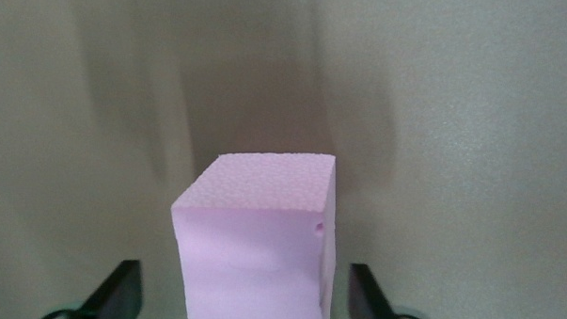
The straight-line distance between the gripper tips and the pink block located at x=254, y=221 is 47 mm.
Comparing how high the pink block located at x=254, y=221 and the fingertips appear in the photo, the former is higher.
